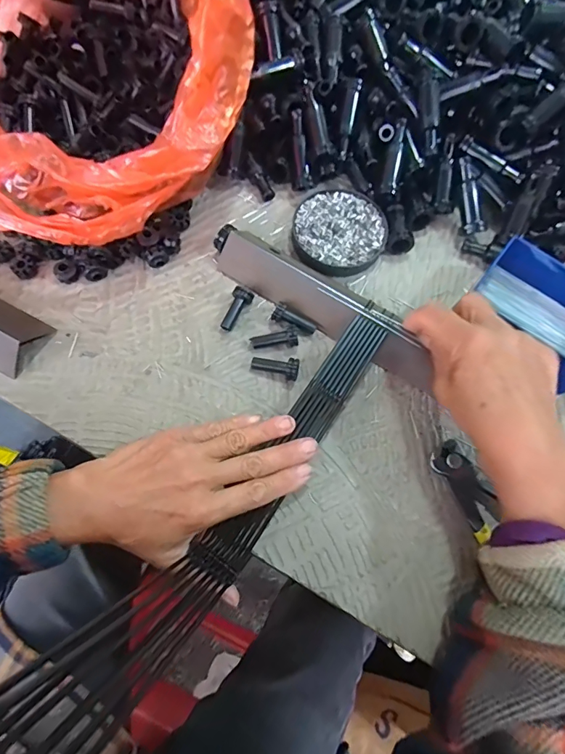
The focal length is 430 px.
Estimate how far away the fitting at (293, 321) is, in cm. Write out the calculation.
Opposite edges: (273, 310), (315, 331)
Physical size ≈ 3.9 cm
Size in the image = √((315 − 273)² + (331 − 310)²) = 47 px
Depth = focal length × physical size / size in the image = 430 × 3.9 / 47 = 35.7 cm
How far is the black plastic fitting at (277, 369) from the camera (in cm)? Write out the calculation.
Opposite edges: (250, 367), (298, 370)
Physical size ≈ 3.9 cm
Size in the image = √((298 − 250)² + (370 − 367)²) = 48 px
Depth = focal length × physical size / size in the image = 430 × 3.9 / 48 = 34.9 cm
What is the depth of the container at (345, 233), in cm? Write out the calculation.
Opposite edges: (291, 233), (388, 233)
Physical size ≈ 8.8 cm
Size in the image = 388 − 291 = 97 px
Depth = focal length × physical size / size in the image = 430 × 8.8 / 97 = 39.0 cm
